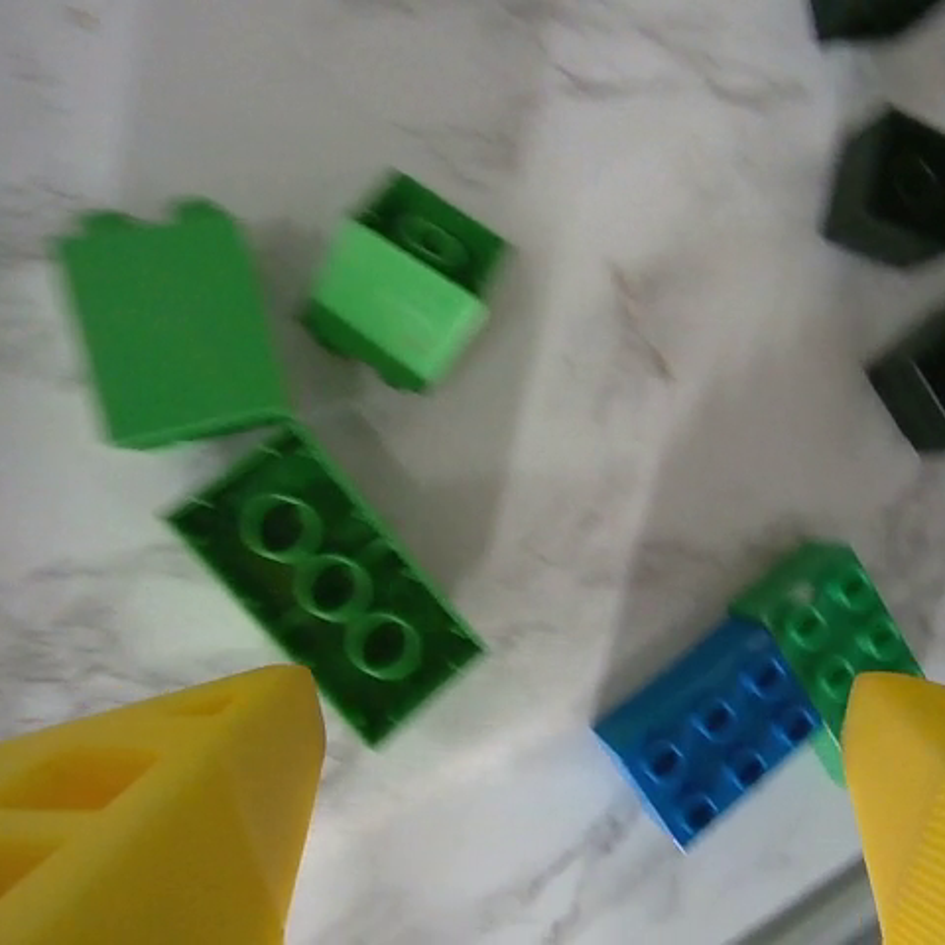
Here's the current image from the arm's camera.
Between the green brick @ (x=166, y=300) and the image centre, which has the larger pixel x-coordinate, the centre or the object?
[a] the object [b] the centre
=> [b] the centre
In the picture, if the green brick @ (x=166, y=300) slid a little to the left, would the sideways gap between the green brick @ (x=166, y=300) and the green lego @ (x=396, y=306) widen?
[a] no [b] yes
=> [b] yes
With scissors working up from the picture's bottom, which of the blue lego brick @ (x=703, y=733) or the green brick @ (x=166, y=300) do they reach first?
[a] the blue lego brick [b] the green brick
=> [a] the blue lego brick
After mirroring the image horizontally, which of the two has the smaller x coordinate, the green lego @ (x=396, y=306) or the blue lego brick @ (x=703, y=733)?
[a] the blue lego brick [b] the green lego
=> [a] the blue lego brick
To move the blue lego brick @ (x=703, y=733) to the centre of the picture, should it be slid right or left?
[a] right [b] left
=> [b] left
